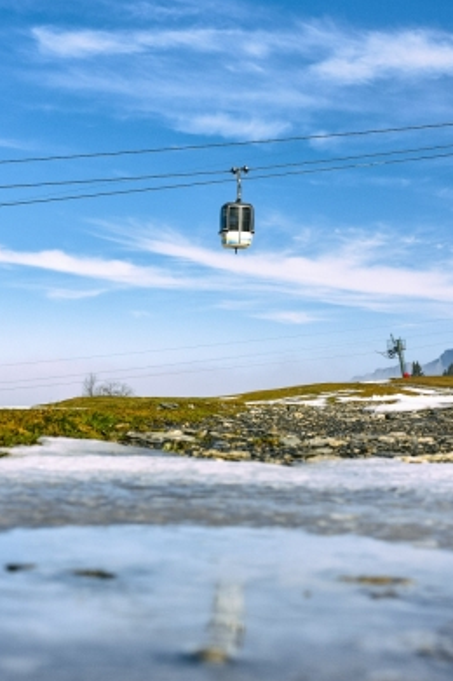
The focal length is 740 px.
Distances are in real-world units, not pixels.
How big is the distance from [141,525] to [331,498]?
2.11 m

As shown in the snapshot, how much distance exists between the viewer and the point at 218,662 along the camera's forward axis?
8.95 feet

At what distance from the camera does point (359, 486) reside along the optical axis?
7.67m

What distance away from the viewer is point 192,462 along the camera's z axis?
942 cm

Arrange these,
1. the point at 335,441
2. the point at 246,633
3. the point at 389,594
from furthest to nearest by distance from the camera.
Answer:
the point at 335,441
the point at 389,594
the point at 246,633

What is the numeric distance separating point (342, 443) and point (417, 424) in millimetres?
8979

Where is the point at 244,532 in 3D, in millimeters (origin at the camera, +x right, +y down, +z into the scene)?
(134, 1404, 5356)

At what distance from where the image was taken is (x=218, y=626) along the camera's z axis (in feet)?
10.4

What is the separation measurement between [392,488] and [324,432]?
32.6 ft

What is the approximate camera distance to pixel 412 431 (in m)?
18.4

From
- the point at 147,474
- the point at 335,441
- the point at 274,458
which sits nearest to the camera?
the point at 147,474

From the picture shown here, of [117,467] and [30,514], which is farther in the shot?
[117,467]

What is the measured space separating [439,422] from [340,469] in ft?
48.6

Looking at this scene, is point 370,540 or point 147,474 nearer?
point 370,540

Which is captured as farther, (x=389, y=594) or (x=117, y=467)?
(x=117, y=467)

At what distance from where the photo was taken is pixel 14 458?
954 cm

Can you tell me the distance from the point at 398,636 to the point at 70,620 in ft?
4.65

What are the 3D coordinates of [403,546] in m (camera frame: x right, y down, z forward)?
(1.19, 1.39, 4.92)

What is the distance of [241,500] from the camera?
6714 millimetres

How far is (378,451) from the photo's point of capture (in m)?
12.5

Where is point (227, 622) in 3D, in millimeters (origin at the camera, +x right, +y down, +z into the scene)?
(4, 1259, 3244)

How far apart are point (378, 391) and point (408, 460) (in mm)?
66236

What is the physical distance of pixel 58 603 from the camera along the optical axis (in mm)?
3489
